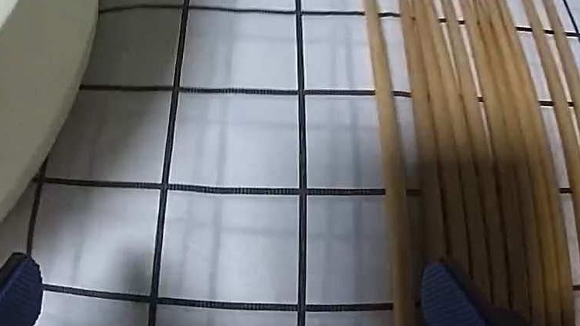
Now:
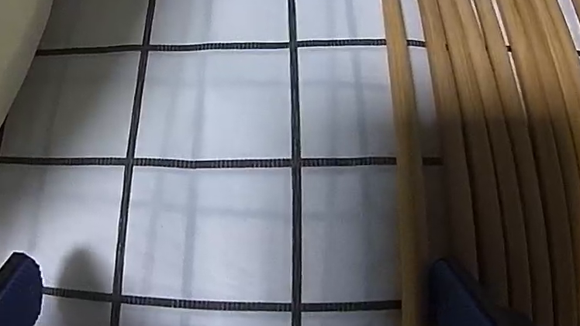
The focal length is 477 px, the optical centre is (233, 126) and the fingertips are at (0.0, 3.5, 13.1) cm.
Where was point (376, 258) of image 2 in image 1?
[367, 269]
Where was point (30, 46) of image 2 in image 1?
[77, 82]
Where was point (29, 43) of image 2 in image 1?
[77, 79]
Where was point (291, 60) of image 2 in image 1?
[299, 106]
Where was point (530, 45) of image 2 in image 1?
[499, 96]
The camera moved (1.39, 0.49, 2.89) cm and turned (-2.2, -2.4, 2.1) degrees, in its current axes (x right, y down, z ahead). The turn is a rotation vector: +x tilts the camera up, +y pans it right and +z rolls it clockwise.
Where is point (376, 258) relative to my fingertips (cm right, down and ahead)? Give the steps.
Match in image 1: (367, 269)
Lens distortion: too large to triangulate
Depth by eye ≈ 11.8 cm
Right of the camera ≈ 3.8 cm
Down from the camera ≈ 3.5 cm
Offset = (right, down, depth) − fingertips = (3.8, 3.5, 11.8) − (0.0, 3.5, 13.1) = (3.8, 0.0, -1.3) cm
Would closing now pinch that exact spot? maybe
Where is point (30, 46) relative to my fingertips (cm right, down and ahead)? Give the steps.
Match in image 1: (77, 82)
Lens distortion: too large to triangulate
Depth by eye ≈ 14.1 cm
Right of the camera ≈ -6.5 cm
Down from the camera ≈ -2.5 cm
Offset = (right, down, depth) − fingertips = (-6.5, -2.5, 14.1) − (0.0, 3.5, 13.1) = (-6.5, -6.0, 1.0) cm
Would closing now pinch that exact spot? no
